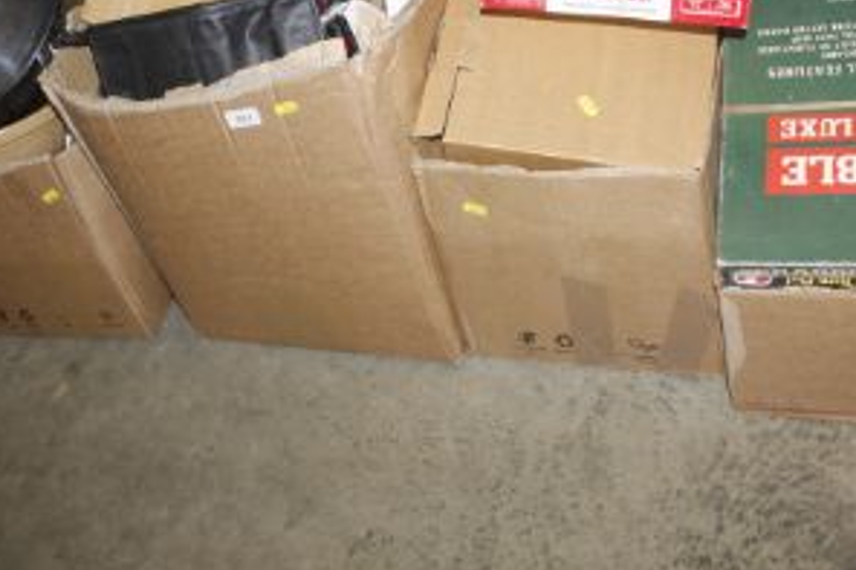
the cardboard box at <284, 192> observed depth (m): 1.49
